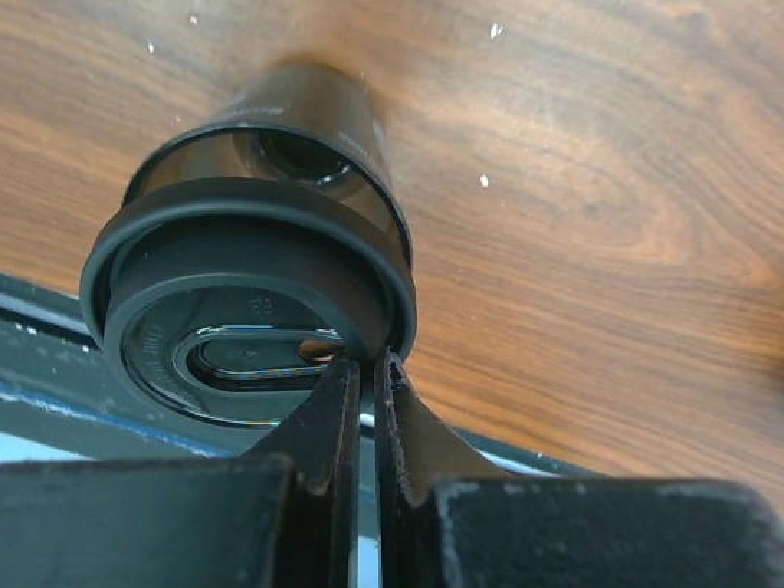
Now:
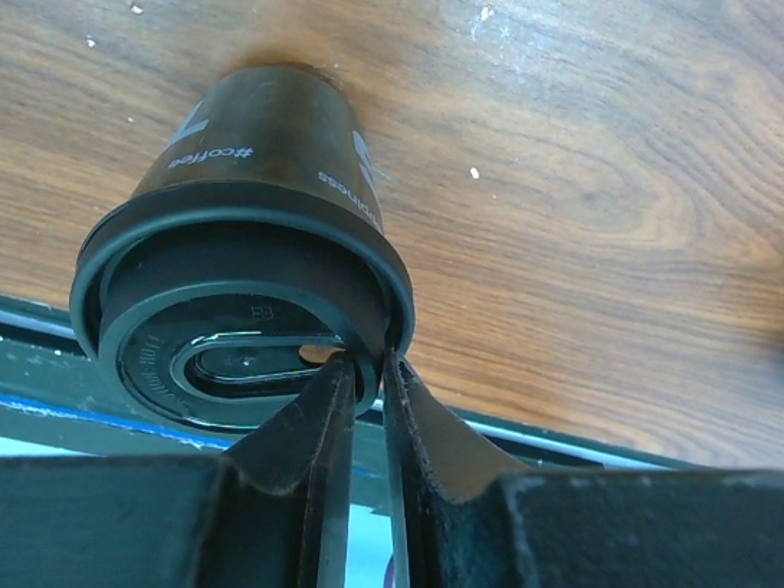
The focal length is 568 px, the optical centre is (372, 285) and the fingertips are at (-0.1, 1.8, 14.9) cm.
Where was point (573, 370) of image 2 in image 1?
[581, 392]
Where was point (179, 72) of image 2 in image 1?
[224, 76]
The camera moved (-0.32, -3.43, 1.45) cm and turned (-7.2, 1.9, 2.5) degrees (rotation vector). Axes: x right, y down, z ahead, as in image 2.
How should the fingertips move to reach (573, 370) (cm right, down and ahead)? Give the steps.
In image 1: (581, 392)
Lens distortion: small
Corrected for the turn = (581, 392) rotated by (7.2, -1.9, -2.5) degrees = (560, 310)
Disparity in y = 310 - 370 = -60 px
Pixels from centre = 310 - 285 = 25 px
Depth = (focal length × move down - pixels from centre × move ahead) / disparity = (568 × (-3.43) - 25 × 1.45) / (-60) = (-1948.24 - 36.25) / (-60) = -1984.49 / (-60) = 33.1 cm
Right of the camera = (x - centre x) × depth / focal length = (573 - 372) × 33.1 / 568 = 11.7 cm
Down from the camera = (y - centre y) × depth / focal length = (370 - 285) × 33.1 / 568 = 5.0 cm
From the fingertips = (right, down, depth) - fingertips = (11.7, 5.0, 33.1) - (-0.1, 1.8, 14.9) = (11.8, 3.2, 18.2) cm
Between the fingers? no
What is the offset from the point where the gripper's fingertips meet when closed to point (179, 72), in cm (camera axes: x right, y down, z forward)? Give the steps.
In image 1: (224, 76)
Lens distortion: small
Corrected for the turn = (224, 76) rotated by (7.2, -1.9, -2.5) degrees = (183, -4)
Disparity in y = -4 - 72 = -76 px
Pixels from centre = -4 - 285 = -289 px
Depth = (focal length × move down - pixels from centre × move ahead) / disparity = (568 × (-3.43) - (-289) × 1.45) / (-76) = (-1948.24 - (-419.05)) / (-76) = -1529.19 / (-76) = 20.1 cm
Right of the camera = (x - centre x) × depth / focal length = (179 - 372) × 20.1 / 568 = -6.8 cm
Down from the camera = (y - centre y) × depth / focal length = (72 - 285) × 20.1 / 568 = -7.5 cm
From the fingertips = (right, down, depth) - fingertips = (-6.8, -7.5, 20.1) - (-0.1, 1.8, 14.9) = (-6.7, -9.3, 5.2) cm
Between the fingers? no
